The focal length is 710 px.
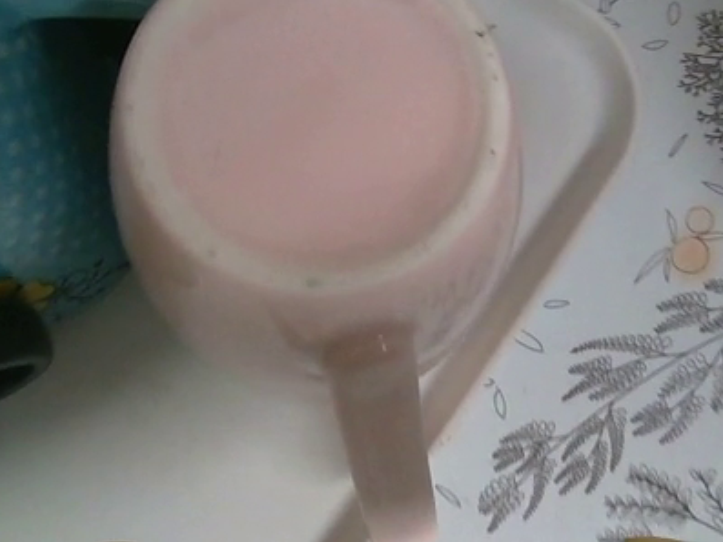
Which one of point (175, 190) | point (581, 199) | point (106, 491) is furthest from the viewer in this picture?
point (581, 199)

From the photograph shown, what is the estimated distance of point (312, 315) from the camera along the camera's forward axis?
0.311 feet

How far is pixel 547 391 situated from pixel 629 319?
32mm

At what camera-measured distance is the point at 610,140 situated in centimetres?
20.9

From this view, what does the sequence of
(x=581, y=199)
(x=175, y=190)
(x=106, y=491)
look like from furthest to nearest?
(x=581, y=199)
(x=106, y=491)
(x=175, y=190)

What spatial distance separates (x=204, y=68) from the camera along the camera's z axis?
0.096 meters

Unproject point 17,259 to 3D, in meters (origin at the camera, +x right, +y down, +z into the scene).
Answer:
(-0.071, -0.002, 0.146)

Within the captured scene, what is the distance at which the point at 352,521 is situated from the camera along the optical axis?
0.604ft

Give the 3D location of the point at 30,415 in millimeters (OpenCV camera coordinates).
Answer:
(-87, 38, 185)

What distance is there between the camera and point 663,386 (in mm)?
197

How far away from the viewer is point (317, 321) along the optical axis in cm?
9.6

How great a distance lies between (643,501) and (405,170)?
0.142 m

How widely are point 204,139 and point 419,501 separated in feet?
0.261

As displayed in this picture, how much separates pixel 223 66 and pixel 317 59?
13 mm

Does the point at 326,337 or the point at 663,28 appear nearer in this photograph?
the point at 326,337

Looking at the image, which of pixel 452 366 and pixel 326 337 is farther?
pixel 452 366

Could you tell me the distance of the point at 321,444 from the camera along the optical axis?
0.615 feet

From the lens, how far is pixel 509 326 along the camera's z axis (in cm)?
19.8

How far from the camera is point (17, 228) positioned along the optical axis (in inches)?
5.50

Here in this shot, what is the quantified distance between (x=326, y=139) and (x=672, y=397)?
0.482ft

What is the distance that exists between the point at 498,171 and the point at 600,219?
12.1 centimetres

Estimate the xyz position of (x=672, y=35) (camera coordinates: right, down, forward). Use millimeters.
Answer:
(95, -72, 219)

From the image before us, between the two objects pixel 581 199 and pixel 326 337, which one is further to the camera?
pixel 581 199
